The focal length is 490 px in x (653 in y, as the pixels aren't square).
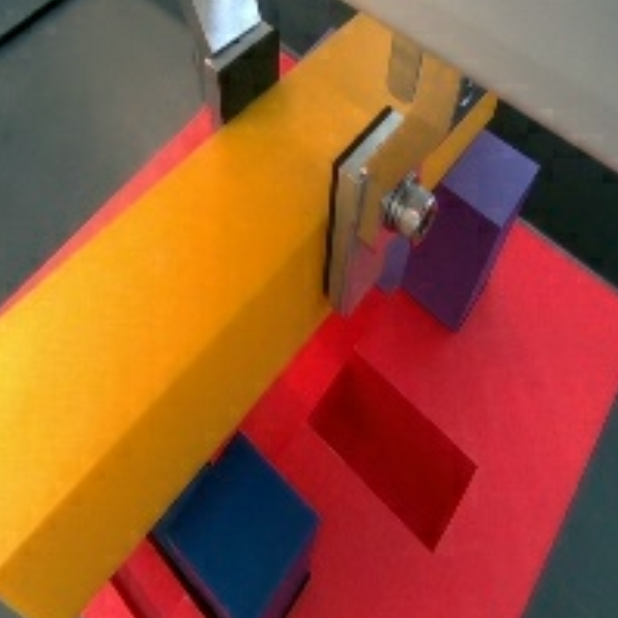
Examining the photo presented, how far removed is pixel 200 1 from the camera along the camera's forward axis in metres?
0.120

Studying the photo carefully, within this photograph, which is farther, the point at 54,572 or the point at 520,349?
the point at 520,349

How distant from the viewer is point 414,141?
11.0 centimetres

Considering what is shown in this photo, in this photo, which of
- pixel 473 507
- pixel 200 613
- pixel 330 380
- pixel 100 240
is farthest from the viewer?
pixel 330 380

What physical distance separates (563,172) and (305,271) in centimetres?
23.7

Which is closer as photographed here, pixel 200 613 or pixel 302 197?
pixel 302 197

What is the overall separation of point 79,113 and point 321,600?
1.019 feet

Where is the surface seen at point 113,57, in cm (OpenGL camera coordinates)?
(-15.5, 14.9, -37.5)

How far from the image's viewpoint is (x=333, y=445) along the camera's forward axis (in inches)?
9.36

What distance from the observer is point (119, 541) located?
103 millimetres

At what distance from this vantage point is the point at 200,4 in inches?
4.72

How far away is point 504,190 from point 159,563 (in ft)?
0.550

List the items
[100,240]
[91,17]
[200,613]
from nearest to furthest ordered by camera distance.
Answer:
[100,240] → [200,613] → [91,17]

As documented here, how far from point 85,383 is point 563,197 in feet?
0.965

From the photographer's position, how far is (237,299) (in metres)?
0.105

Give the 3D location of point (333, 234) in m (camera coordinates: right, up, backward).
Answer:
(0.006, 0.013, -0.118)

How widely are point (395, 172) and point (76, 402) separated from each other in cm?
7.6

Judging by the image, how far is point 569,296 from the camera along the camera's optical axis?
9.21 inches

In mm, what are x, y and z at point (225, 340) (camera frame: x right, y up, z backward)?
(-18, -5, -103)

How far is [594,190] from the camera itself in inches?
11.43

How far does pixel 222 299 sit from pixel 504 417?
0.147 metres

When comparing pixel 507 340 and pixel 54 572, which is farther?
pixel 507 340

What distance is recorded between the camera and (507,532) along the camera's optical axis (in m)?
0.186
